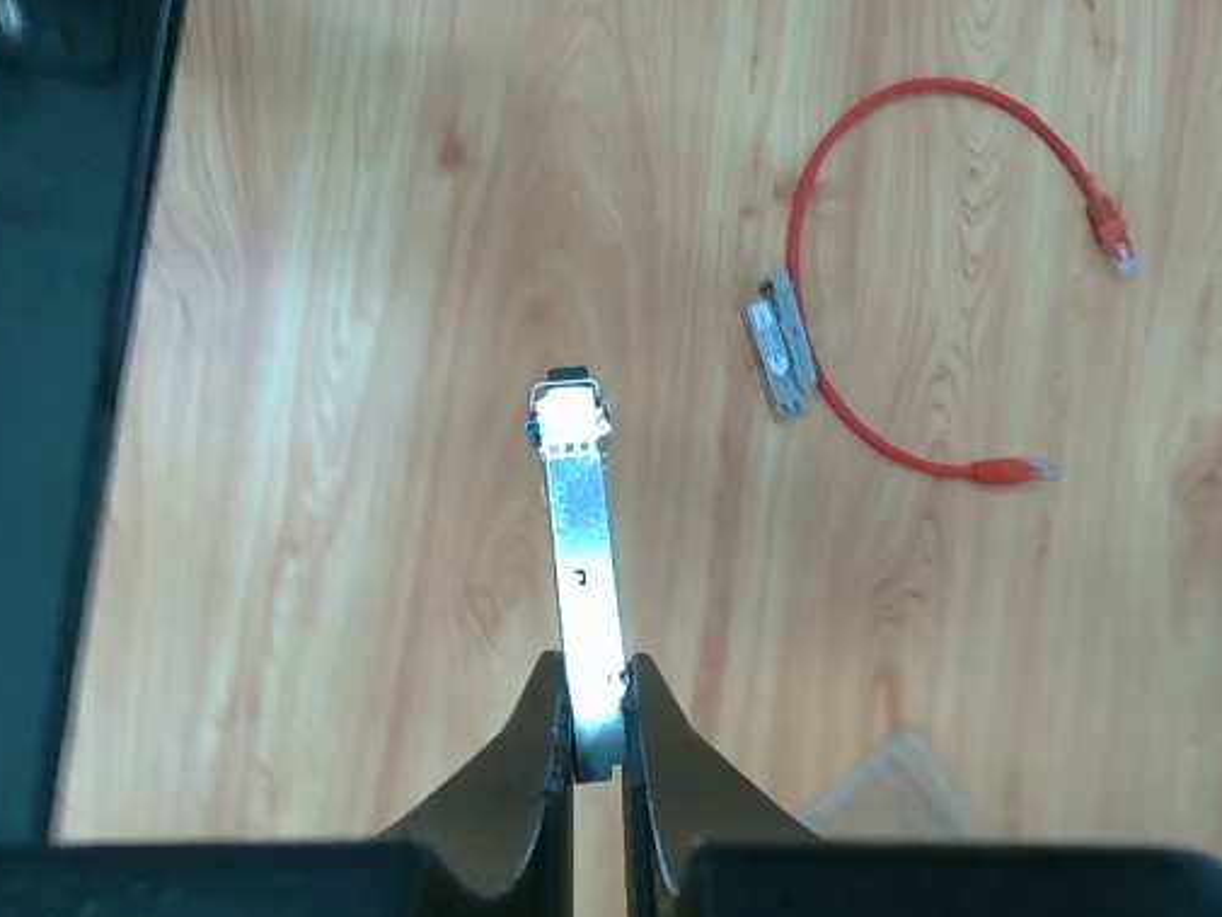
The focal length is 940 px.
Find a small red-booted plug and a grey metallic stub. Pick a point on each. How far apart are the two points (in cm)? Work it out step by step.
Small red-booted plug: at (1109, 226), depth ≈ 49.4 cm
Grey metallic stub: at (581, 523), depth ≈ 12.9 cm
Difference across the image ≈ 31.9 cm
Depth difference = 49.4 - 12.9 = 36.5 cm
Distance = √(difference across the image² + depth difference²) = √(31.9² + 36.5²) = 48.5 cm
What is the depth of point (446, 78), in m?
0.413
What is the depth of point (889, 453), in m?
0.463
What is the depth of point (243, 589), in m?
0.388
